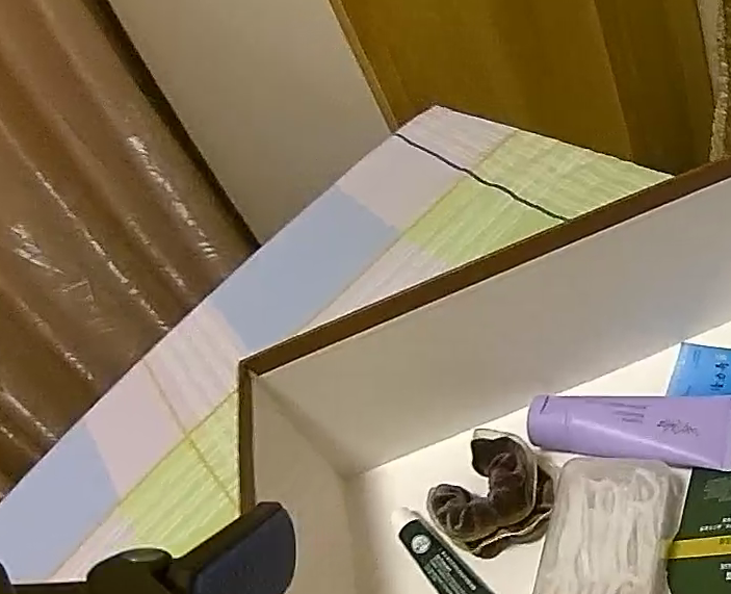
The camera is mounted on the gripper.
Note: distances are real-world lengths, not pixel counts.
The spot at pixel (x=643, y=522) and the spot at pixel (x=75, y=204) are 131.3 cm apart.
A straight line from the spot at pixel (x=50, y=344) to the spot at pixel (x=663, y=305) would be 138.1 cm long.
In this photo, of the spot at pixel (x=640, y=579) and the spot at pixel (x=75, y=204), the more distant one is the spot at pixel (x=75, y=204).
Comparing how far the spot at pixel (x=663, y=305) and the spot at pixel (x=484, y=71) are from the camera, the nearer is the spot at pixel (x=663, y=305).
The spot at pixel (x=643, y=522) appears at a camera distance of 33.5 cm.
